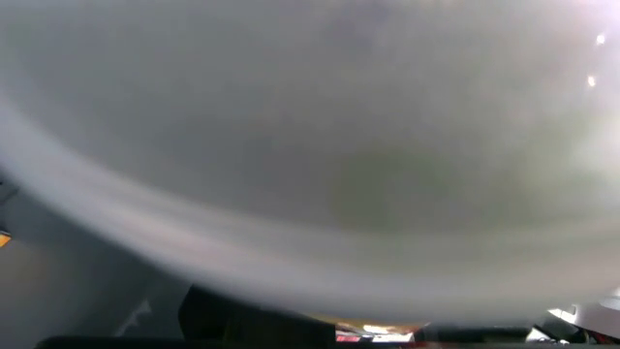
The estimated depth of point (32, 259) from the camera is 24.3cm.
